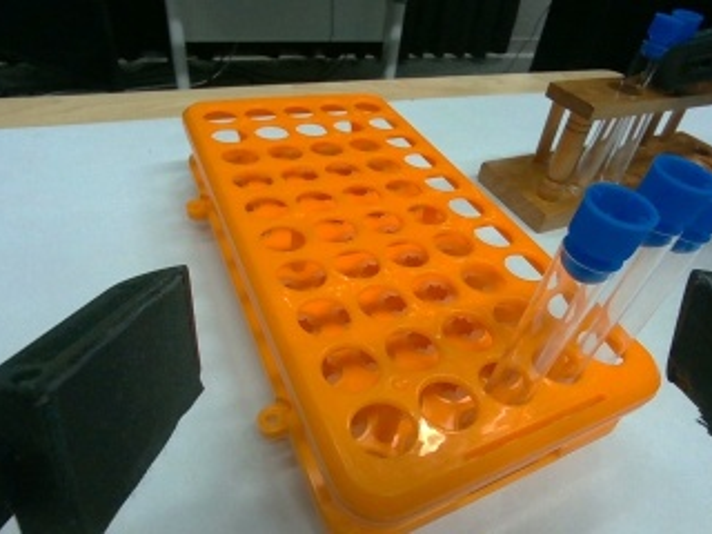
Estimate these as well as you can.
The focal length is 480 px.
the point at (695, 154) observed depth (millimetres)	390
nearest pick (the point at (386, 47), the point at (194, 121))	point at (194, 121)
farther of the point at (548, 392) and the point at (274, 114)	point at (274, 114)
